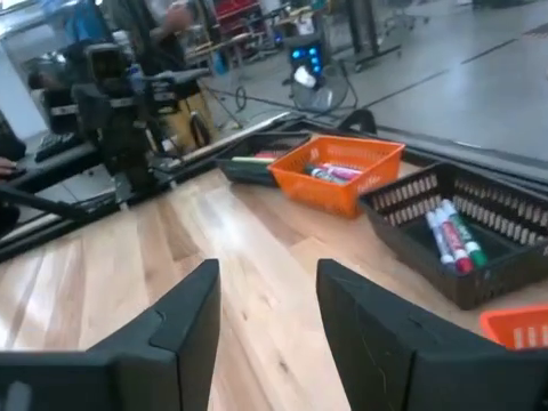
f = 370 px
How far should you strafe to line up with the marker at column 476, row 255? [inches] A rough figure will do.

right: 8

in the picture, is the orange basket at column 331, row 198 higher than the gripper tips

yes

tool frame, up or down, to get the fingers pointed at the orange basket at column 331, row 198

down

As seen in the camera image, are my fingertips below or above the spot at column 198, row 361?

above

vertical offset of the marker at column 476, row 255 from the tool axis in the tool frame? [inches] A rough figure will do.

down: 4

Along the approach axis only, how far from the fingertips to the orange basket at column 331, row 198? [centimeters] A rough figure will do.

33

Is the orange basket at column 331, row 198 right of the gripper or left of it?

right

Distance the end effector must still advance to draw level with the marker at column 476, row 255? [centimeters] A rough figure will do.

19

